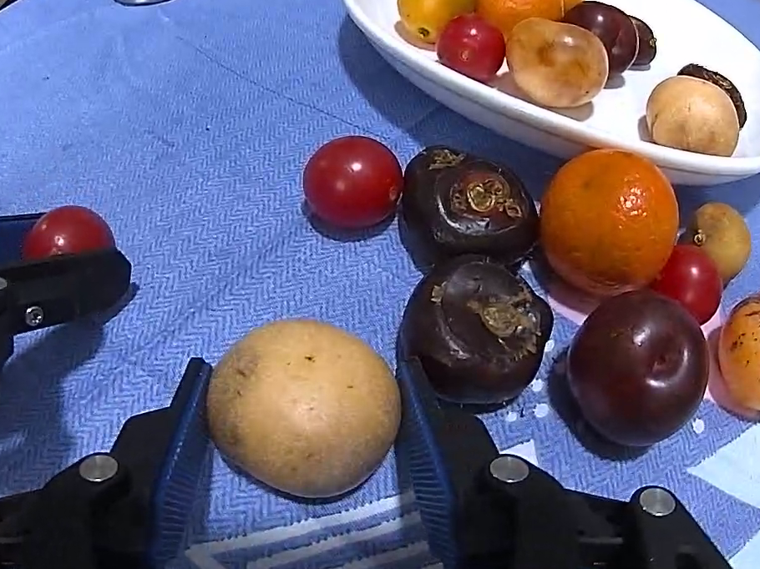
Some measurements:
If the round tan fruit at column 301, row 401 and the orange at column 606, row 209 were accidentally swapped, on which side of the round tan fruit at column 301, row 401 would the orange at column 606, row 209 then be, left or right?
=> left
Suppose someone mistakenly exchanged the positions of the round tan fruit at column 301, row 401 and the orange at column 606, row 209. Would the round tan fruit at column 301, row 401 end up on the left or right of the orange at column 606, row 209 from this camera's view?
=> right
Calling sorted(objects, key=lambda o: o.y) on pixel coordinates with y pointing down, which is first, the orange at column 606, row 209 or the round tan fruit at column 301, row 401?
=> the orange
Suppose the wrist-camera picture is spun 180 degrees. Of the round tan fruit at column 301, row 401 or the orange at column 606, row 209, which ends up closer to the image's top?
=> the round tan fruit
